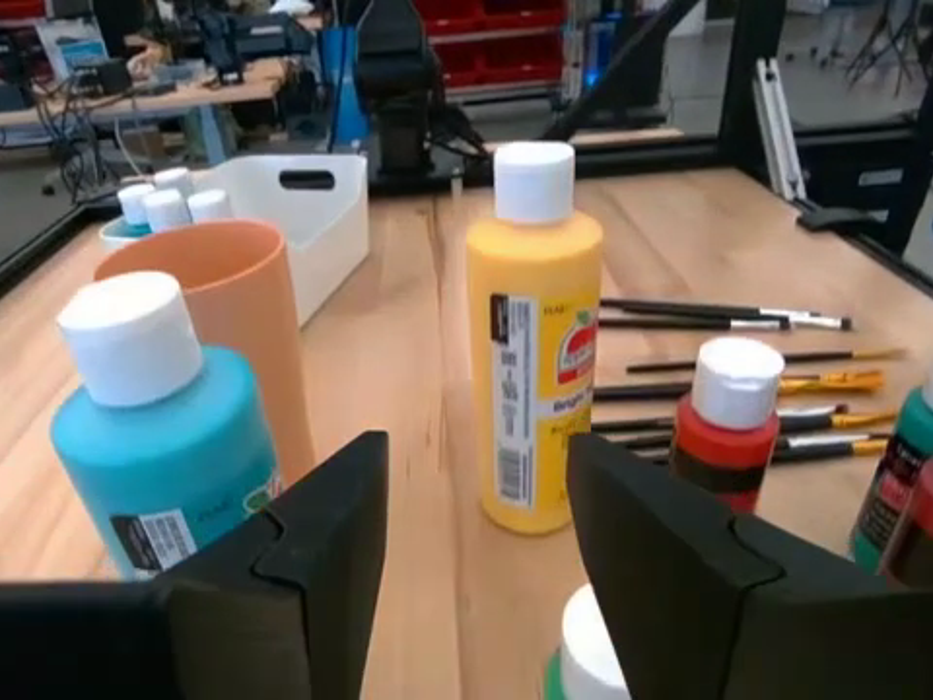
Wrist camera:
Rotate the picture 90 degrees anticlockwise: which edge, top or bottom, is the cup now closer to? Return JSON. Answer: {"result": "bottom"}
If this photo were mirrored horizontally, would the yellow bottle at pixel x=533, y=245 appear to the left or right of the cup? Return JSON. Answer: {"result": "left"}
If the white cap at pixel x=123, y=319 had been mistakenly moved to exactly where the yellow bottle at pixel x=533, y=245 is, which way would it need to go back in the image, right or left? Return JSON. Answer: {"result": "left"}
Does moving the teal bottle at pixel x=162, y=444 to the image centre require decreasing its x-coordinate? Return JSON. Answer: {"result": "no"}
